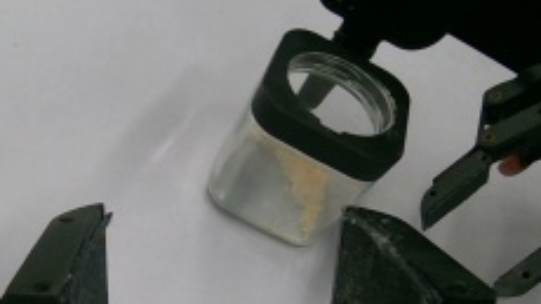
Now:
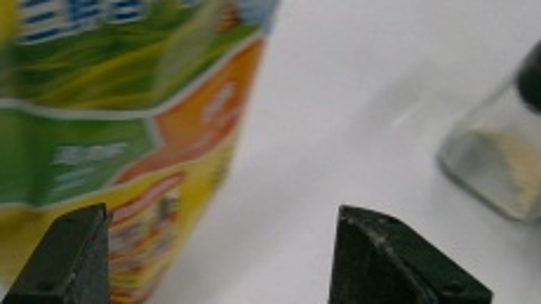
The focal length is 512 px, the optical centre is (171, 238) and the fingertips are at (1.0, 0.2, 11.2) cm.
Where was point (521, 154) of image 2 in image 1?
[298, 165]
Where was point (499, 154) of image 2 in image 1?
[278, 167]
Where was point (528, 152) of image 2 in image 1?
[303, 163]
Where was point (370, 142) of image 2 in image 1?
[131, 184]
